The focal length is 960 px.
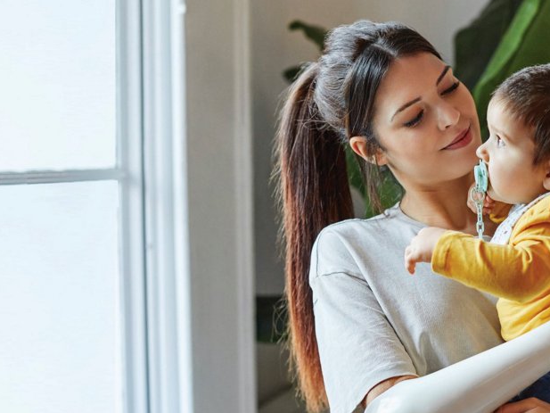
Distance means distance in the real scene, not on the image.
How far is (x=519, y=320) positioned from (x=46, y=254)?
1068 millimetres

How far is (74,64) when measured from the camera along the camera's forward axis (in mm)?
1898

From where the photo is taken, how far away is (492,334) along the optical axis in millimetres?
1064

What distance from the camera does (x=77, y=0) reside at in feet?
6.29

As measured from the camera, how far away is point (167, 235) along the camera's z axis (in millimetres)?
2037

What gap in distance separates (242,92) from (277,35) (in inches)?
25.4

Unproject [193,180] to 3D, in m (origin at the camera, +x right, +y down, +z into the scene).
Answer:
(-0.17, -0.05, 2.01)

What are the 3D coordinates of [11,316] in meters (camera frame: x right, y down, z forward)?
(-0.46, 0.19, 1.72)

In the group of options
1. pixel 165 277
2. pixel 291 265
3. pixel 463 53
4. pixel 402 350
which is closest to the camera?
pixel 402 350

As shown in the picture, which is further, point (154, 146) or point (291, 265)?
point (154, 146)

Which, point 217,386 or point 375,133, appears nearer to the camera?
point 375,133

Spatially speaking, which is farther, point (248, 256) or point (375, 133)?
point (248, 256)

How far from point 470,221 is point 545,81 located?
0.26 m

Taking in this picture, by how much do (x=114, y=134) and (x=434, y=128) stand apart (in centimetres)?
108

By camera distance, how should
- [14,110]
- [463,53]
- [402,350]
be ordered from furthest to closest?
[463,53] → [14,110] → [402,350]

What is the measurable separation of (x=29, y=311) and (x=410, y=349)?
91cm

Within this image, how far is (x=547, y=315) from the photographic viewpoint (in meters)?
0.98

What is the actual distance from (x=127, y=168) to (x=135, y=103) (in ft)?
0.44

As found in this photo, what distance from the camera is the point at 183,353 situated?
2.05 metres

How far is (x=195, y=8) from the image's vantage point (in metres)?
2.01

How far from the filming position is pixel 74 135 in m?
1.90

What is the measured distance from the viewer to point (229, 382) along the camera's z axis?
2.13 metres

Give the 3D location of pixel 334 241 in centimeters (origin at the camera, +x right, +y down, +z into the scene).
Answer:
(7, 4, 114)
